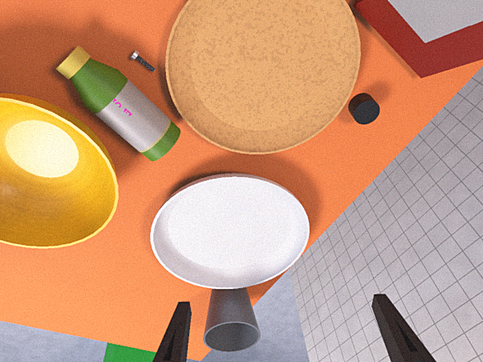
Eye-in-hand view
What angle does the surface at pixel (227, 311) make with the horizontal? 81 deg.
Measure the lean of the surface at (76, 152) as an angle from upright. 86 deg.
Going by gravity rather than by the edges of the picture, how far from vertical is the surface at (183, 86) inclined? 61 deg.
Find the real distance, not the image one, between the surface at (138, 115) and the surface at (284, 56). 16 cm.
